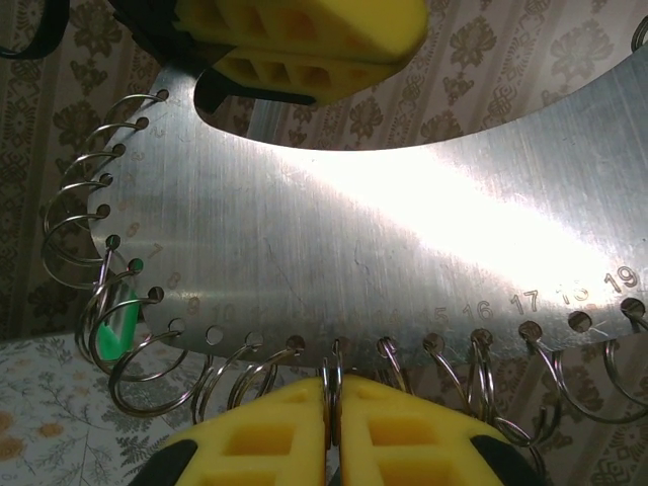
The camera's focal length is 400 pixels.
Question: does the camera sit more than 6 cm from the point at (203, 214)
Answer: yep

Question: quick check: the point at (138, 81) or the point at (172, 179) closer to cam? Reply in plain English.
Answer: Pretty sure it's the point at (172, 179).

Question: Is the point at (130, 251) at less than 5 cm from the camera?
Answer: nope

Question: What's the depth of the point at (142, 273) in this frame? Round it. Reply in plain English.
Answer: 10 cm or so.

